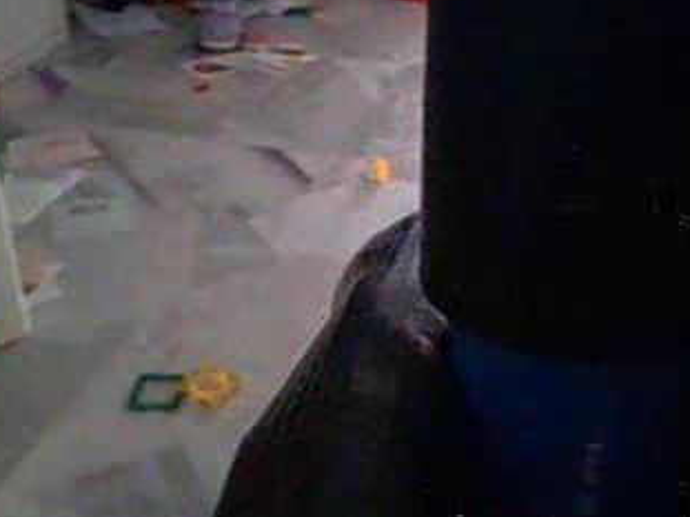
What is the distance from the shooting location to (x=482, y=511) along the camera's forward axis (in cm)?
7.3

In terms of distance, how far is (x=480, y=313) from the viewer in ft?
0.21

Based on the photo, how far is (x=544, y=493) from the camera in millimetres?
69

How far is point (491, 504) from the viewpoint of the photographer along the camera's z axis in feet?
0.24

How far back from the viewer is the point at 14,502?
44.19 inches

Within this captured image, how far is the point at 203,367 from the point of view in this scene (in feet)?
4.34

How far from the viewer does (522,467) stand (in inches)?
2.69

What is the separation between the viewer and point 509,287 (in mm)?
62

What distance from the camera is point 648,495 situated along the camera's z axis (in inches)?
2.68
